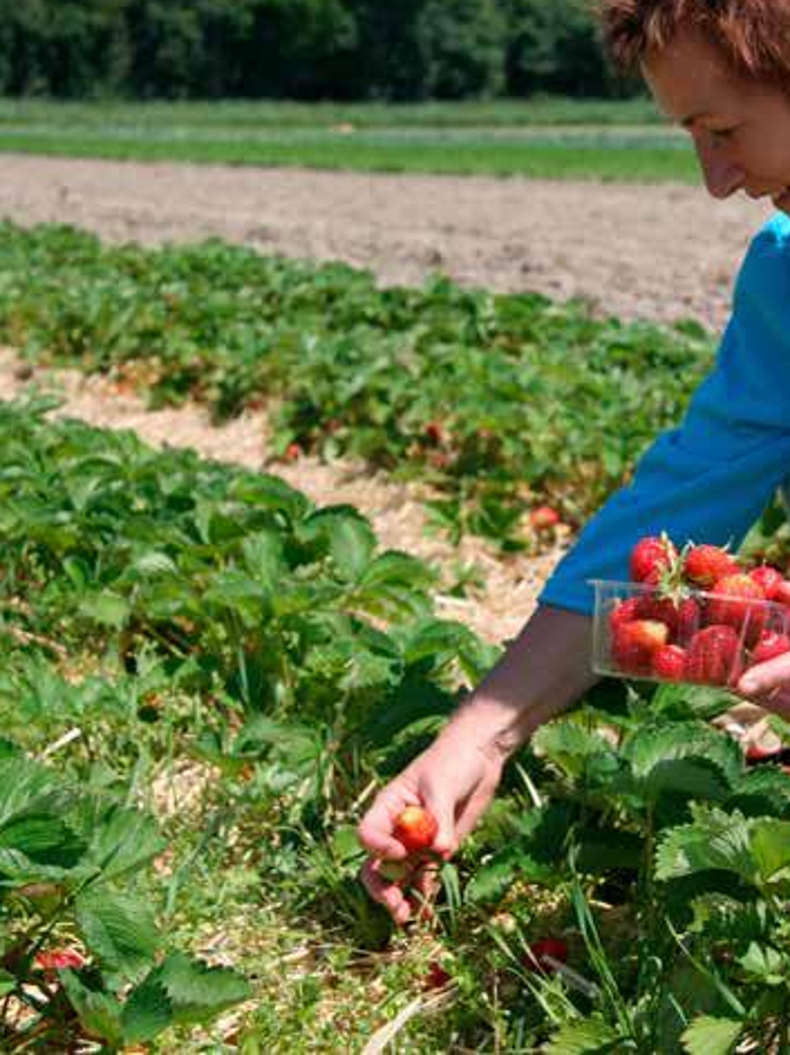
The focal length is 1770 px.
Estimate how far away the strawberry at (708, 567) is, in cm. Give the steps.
Opposite edges: (682, 567), (740, 567)
True size ≈ 7.2 cm
Size in pixels = 740 - 682 = 58 px
Depth = focal length · true size / size in pixels = 1770 · 7.2 / 58 = 219.7 cm
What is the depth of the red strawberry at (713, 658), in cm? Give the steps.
Opposite edges: (715, 624), (715, 686)
True size ≈ 7.5 cm
Size in pixels = 686 - 624 = 62 px
Depth = focal length · true size / size in pixels = 1770 · 7.5 / 62 = 214.1 cm
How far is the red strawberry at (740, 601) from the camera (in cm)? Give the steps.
Opposite edges: (746, 572), (746, 638)
True size ≈ 7.8 cm
Size in pixels = 638 - 572 = 66 px
Depth = focal length · true size / size in pixels = 1770 · 7.8 / 66 = 209.2 cm
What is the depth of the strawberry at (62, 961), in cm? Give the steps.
Opposite edges: (33, 967), (85, 959)
True size ≈ 7.6 cm
Size in pixels = √((85 - 33)² + (967 - 959)²) = 53 px
Depth = focal length · true size / size in pixels = 1770 · 7.6 / 53 = 253.8 cm
